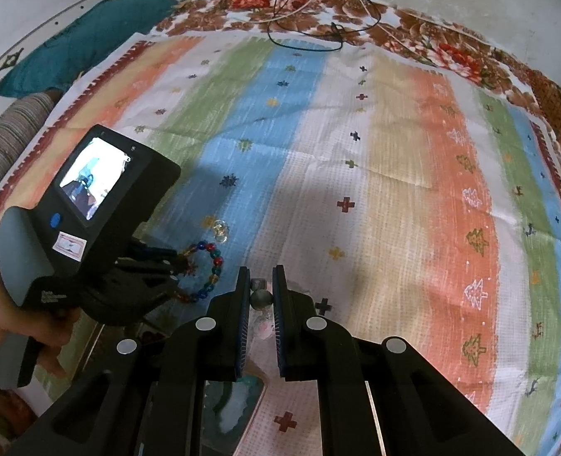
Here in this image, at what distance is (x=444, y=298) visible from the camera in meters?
0.229

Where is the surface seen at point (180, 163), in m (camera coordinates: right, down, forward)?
(-0.135, -0.086, 0.318)

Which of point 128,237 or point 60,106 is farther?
point 60,106

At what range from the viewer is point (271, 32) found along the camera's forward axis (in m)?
0.527

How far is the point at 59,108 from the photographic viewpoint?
41.4 cm

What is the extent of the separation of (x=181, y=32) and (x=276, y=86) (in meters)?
0.479

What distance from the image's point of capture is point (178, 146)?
13.08 inches

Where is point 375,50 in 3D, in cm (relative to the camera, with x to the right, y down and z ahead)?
(23.5, -41.7, 47.0)

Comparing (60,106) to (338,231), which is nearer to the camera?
(338,231)

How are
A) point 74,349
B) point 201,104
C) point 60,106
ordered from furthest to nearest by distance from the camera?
point 60,106 > point 201,104 > point 74,349

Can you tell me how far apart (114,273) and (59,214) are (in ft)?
0.155

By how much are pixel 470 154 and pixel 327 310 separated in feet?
1.149

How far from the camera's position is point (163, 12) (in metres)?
0.593

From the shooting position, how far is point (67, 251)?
0.092 metres

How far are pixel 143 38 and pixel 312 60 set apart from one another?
588 millimetres

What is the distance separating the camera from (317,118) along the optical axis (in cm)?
34.7

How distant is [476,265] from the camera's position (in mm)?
244

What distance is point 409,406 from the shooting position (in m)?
0.043

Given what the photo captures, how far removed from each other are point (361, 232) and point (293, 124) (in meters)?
0.183

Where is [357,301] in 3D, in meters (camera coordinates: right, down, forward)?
(0.074, 0.070, 0.230)

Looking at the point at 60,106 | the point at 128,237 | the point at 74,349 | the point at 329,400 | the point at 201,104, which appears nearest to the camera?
the point at 329,400

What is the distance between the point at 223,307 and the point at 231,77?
456 millimetres
